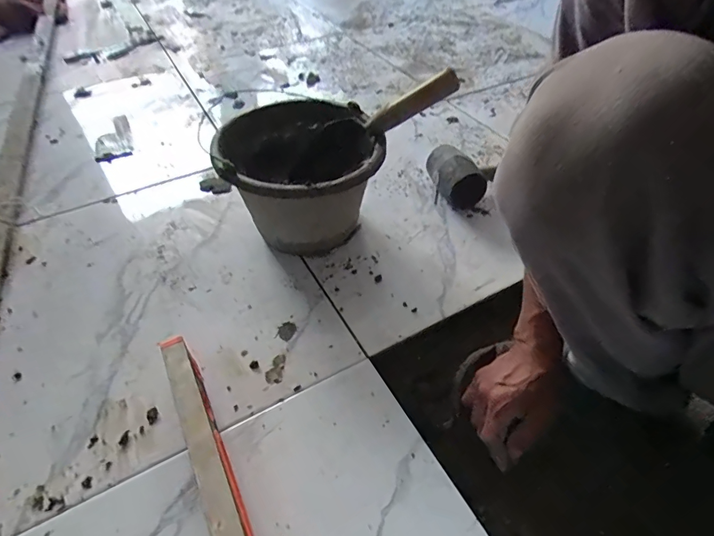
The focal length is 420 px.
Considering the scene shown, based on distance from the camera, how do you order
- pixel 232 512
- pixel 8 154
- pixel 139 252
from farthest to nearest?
pixel 8 154
pixel 139 252
pixel 232 512

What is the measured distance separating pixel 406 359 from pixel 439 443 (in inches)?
4.11

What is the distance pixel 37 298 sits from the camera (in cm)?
59.2

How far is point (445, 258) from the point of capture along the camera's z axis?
0.64 meters

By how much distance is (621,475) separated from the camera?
17.44 inches

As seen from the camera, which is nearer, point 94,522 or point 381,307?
point 94,522

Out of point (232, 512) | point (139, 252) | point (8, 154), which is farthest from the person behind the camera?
point (8, 154)

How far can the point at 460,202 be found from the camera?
27.36 inches

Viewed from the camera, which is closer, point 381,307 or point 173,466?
point 173,466

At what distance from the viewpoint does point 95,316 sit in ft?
1.87

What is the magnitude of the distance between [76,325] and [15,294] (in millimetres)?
115

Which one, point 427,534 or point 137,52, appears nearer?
point 427,534

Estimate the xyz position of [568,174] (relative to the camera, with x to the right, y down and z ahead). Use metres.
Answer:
(0.105, -0.046, 0.211)

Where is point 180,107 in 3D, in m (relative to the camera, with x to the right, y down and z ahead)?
(-0.403, -0.367, 0.970)

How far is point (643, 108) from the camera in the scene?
0.19 meters

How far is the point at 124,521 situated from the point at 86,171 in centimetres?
64.7

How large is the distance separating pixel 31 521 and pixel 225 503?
20.7 cm

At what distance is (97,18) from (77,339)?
129.4 centimetres

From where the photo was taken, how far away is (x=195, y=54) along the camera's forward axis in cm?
122.5

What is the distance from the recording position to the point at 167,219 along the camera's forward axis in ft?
2.33

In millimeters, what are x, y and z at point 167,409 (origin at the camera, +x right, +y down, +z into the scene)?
(-215, 161, 482)

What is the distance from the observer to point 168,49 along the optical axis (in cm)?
121.1

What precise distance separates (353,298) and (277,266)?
128mm
